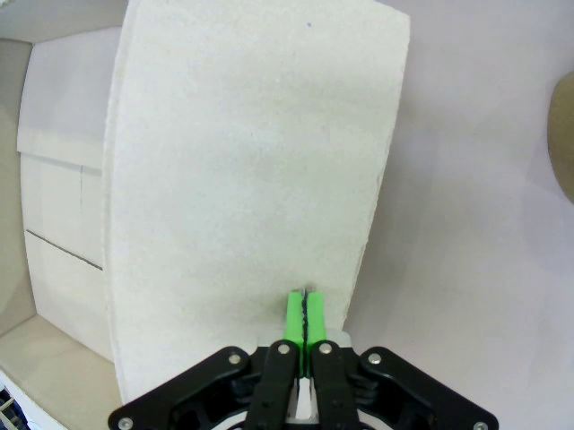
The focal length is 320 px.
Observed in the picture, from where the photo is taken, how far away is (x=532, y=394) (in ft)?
0.675

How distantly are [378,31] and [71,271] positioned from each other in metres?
0.342

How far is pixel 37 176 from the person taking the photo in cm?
26.5

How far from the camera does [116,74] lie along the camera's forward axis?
0.363 ft

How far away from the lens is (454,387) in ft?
0.727

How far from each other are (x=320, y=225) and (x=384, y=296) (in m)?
0.113

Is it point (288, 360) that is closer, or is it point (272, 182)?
point (288, 360)

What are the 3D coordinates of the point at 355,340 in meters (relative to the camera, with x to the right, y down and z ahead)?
(0.052, 0.090, 0.231)

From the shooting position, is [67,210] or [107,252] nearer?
[107,252]

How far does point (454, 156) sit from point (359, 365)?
0.497ft

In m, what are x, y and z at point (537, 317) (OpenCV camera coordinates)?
(0.199, 0.075, 0.192)

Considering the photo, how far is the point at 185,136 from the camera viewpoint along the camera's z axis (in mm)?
117

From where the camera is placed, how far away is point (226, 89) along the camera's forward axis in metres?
0.113

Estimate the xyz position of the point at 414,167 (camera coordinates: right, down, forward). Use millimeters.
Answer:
(81, -36, 191)

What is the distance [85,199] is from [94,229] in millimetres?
29

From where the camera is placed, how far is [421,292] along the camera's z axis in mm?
210

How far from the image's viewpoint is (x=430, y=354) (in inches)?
8.64

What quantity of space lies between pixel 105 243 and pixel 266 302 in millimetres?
81

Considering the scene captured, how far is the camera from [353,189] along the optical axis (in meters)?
0.130

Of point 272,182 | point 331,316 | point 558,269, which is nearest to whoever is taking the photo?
point 272,182

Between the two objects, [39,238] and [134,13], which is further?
[39,238]

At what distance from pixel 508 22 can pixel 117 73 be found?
0.776 ft

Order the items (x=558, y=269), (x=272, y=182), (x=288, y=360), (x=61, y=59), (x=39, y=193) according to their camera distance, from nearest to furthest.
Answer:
(x=288, y=360)
(x=272, y=182)
(x=558, y=269)
(x=61, y=59)
(x=39, y=193)
